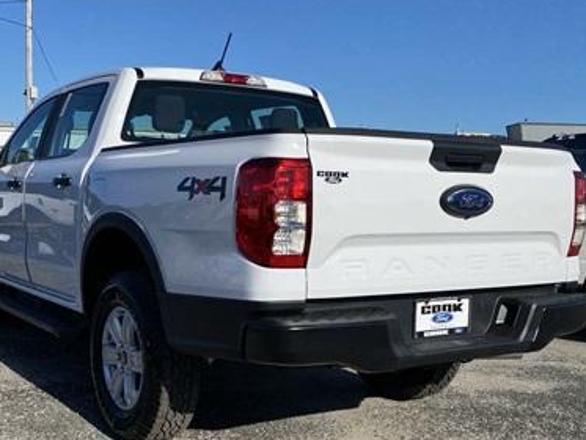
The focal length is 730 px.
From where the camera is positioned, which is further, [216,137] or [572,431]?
[572,431]

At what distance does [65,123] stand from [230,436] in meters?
2.32

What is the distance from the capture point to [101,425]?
3764mm

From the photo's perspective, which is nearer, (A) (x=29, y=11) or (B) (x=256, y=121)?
(B) (x=256, y=121)

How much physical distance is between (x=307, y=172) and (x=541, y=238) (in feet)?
4.59

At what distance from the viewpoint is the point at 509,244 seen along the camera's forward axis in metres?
3.43

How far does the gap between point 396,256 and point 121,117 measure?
1.93m

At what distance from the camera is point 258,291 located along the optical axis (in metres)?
2.74

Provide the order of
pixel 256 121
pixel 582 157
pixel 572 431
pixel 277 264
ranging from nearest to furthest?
pixel 277 264, pixel 572 431, pixel 256 121, pixel 582 157

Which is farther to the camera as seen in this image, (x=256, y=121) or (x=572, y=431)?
(x=256, y=121)

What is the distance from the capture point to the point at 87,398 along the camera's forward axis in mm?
4246

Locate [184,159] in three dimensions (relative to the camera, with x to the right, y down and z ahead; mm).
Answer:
(-460, -254, 3115)

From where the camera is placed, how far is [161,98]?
435cm

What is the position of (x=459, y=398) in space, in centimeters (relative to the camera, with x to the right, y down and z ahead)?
(103, 111, 455)

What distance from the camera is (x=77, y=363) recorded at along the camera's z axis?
5.08 meters

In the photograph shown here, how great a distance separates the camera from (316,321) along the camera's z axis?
9.10ft

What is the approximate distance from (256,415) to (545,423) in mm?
1628

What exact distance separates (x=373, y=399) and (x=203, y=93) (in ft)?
7.00

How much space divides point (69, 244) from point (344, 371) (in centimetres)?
209

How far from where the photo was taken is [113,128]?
412cm

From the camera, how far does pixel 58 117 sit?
483cm

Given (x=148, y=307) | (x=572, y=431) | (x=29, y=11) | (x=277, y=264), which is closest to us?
(x=277, y=264)

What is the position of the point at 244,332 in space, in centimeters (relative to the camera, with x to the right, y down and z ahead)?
(-19, 43, 277)
